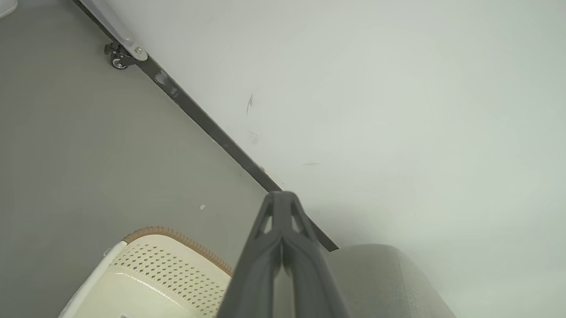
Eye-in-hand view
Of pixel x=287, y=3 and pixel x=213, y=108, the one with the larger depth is pixel x=213, y=108.
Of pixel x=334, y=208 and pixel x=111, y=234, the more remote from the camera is pixel x=334, y=208.
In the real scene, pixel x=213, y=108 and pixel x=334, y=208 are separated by 50 cm, point to point.
